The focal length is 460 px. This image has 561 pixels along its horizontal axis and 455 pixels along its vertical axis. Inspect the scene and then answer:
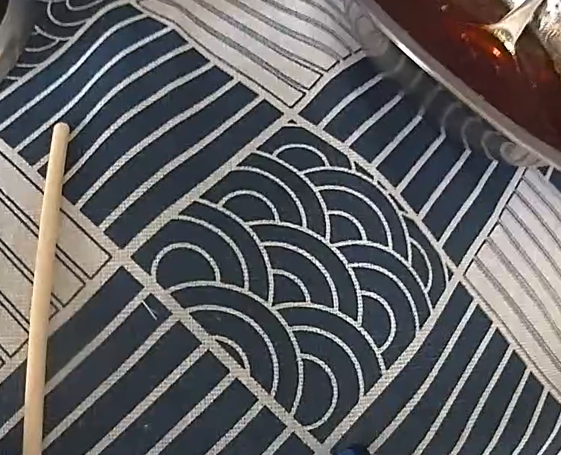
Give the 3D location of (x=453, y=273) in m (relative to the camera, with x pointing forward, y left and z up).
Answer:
(0.144, -0.058, -0.012)

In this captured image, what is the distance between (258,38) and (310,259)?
87mm

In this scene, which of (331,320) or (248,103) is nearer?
(331,320)

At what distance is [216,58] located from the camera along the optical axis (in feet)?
0.505

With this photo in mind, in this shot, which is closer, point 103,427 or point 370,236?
point 103,427

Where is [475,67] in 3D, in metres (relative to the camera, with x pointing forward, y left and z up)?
(0.165, -0.080, 0.066)

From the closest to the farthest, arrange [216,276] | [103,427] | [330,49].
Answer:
1. [103,427]
2. [216,276]
3. [330,49]

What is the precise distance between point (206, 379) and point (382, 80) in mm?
127

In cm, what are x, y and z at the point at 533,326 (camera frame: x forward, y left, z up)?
(14.7, -9.4, -2.9)

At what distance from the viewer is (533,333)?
14.6cm

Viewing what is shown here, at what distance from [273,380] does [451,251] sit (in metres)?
0.075

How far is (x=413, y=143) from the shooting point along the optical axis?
0.524 ft

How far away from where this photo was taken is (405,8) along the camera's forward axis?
0.543 feet

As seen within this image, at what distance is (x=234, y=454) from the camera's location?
10.7 cm

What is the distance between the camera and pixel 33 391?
9.8 cm

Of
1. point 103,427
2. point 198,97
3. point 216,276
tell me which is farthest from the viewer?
point 198,97

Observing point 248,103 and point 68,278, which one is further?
point 248,103

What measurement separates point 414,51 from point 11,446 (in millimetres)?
152

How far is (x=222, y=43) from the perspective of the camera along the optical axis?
15.8 centimetres

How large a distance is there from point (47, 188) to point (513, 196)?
165 mm

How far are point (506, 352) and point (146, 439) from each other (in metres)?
0.119

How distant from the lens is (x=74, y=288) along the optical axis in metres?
0.113

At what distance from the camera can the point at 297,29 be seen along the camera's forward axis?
0.169 meters
